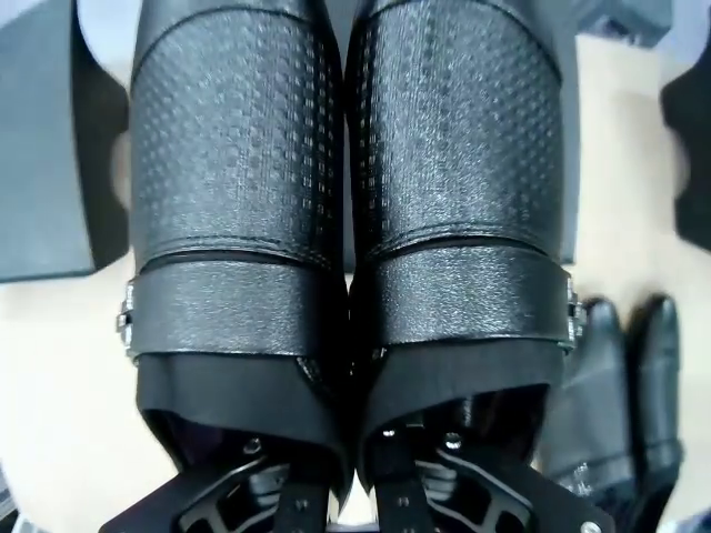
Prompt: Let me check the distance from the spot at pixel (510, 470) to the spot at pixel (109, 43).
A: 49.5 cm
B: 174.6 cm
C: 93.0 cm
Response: A

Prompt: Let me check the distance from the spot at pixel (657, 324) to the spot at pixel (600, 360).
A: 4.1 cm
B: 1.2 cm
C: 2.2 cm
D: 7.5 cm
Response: D

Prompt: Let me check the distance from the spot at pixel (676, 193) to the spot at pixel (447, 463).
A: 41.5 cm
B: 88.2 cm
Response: A

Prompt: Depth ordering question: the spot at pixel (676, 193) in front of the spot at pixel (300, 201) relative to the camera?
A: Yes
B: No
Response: B

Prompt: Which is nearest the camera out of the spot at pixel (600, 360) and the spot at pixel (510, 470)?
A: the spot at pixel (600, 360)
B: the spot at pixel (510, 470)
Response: B

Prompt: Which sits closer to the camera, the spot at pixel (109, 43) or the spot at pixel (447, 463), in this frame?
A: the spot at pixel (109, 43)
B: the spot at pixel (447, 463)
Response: B

